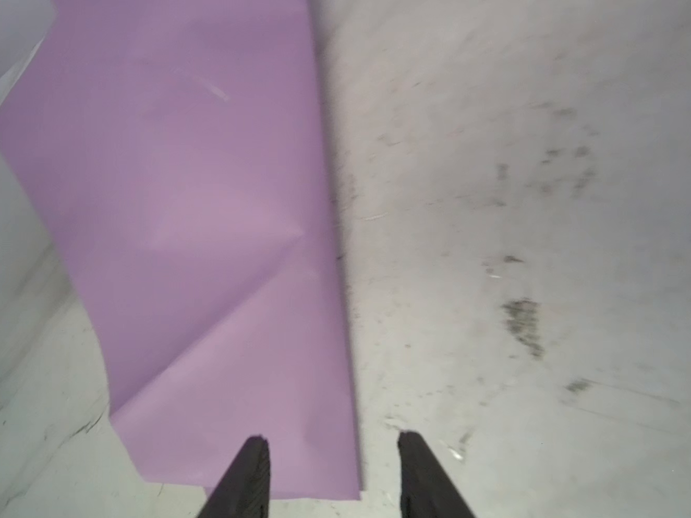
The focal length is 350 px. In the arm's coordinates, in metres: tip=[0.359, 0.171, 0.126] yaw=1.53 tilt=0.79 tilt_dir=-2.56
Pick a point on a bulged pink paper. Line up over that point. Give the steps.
Bulged pink paper: at (156, 123)
Where the gripper would land: (428, 380)
Error right in the image ≈ -0.148 m
Error up in the image ≈ 0.146 m
Image right, in the arm's axes = (cos(yaw), sin(yaw)) = (cos(1.53), sin(1.53)) = (0.041, 0.999)
Image up, in the arm's axes = (-sin(yaw), cos(yaw)) = (-0.999, 0.041)
Move = error right × image right + error up × image up = -0.148 × (0.041, 0.999) + 0.146 × (-0.999, 0.041) = (-0.152, -0.142) m
Target = tip + move = (0.359, 0.171) + (-0.152, -0.142) = (0.207, 0.029) m
Distance to move = √((-0.152)² + (-0.142)²) = 0.208 m
Lined up before the move (within 0.02 m)? 0.208 ≥ 0.02, so no
